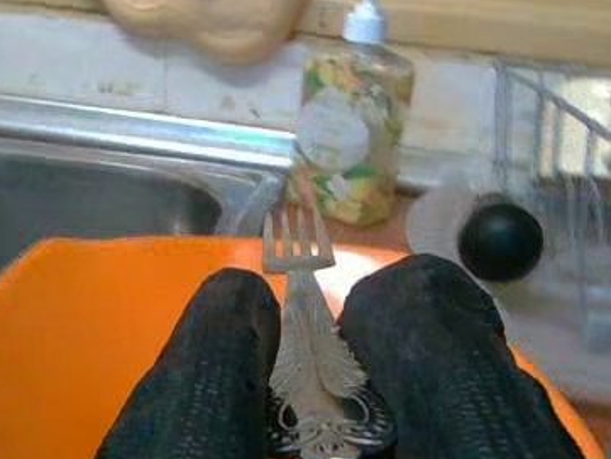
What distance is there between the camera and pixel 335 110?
49.4cm

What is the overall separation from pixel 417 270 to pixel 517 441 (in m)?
0.031

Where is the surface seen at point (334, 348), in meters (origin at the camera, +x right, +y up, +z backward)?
(0.004, -0.016, -0.094)

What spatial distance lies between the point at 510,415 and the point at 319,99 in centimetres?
45.2

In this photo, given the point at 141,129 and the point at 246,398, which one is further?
the point at 141,129

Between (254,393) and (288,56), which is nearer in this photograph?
(254,393)

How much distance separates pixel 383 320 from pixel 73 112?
0.624m

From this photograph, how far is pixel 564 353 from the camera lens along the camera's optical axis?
0.352 metres

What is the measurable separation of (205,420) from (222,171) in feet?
1.736

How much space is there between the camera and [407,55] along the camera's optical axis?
0.597 meters

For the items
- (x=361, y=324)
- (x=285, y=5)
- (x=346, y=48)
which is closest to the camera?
(x=361, y=324)

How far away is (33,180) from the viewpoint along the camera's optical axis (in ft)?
1.941

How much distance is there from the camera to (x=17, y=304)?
0.235m

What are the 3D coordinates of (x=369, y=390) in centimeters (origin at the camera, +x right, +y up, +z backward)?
(0.8, -1.9, -8.3)

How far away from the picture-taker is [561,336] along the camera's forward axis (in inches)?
14.44

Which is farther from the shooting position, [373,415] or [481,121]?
[481,121]

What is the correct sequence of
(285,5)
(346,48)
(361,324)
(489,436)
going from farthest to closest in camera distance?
(285,5) → (346,48) → (361,324) → (489,436)

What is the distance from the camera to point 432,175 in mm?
587

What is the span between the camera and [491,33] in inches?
23.17

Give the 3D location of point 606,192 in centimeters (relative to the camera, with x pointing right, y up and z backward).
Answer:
(20.6, 2.6, -48.2)

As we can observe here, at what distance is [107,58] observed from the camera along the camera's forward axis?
0.642m

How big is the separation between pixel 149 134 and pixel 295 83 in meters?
0.143

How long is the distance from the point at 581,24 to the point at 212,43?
314mm
